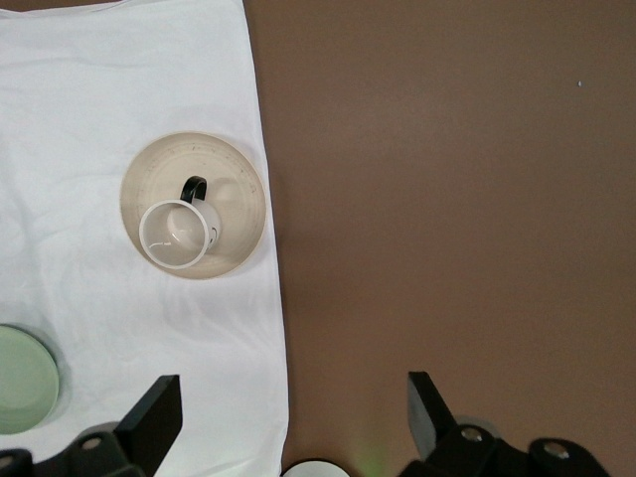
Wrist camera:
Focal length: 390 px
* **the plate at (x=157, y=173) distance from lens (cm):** 59.8
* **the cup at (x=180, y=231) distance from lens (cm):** 61.1
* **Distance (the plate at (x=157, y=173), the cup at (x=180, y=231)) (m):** 0.096
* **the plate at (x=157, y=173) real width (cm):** 22.6
